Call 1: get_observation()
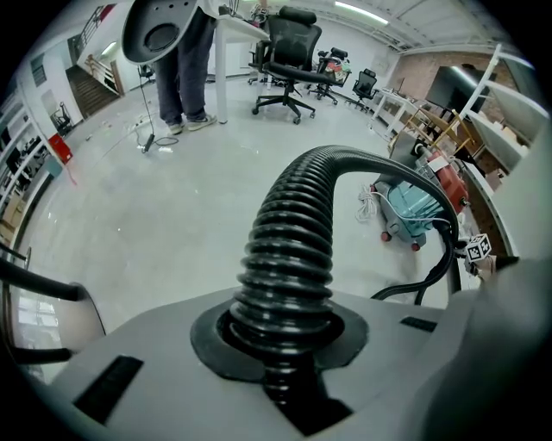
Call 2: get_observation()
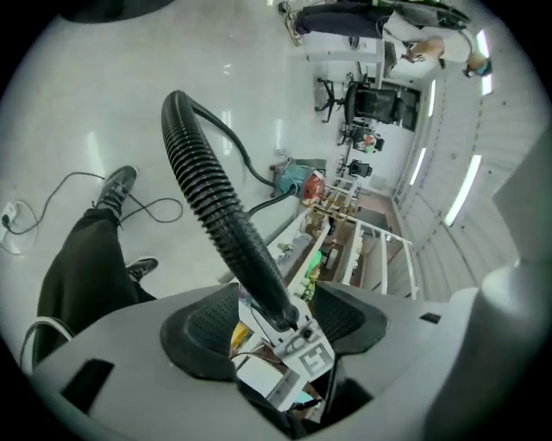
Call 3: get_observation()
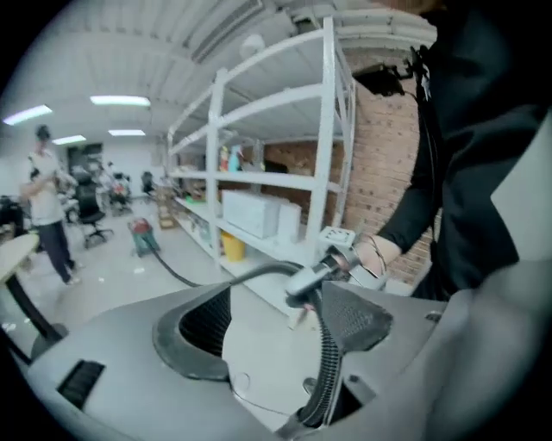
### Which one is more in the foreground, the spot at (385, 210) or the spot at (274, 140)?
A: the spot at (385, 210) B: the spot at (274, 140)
A

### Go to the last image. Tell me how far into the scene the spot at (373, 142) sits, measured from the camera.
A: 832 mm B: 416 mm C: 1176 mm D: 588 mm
A

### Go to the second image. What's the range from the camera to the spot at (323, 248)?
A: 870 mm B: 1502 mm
B

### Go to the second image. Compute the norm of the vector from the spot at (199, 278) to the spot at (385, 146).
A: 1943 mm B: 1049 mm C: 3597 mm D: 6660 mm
D

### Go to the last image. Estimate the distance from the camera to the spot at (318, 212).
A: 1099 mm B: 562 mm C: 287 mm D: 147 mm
B

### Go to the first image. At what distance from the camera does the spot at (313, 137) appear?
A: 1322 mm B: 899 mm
B

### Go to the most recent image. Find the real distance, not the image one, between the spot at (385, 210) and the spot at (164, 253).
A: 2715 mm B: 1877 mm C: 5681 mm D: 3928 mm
A

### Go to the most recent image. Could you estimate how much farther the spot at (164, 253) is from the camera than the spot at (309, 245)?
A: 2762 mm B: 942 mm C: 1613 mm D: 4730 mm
B

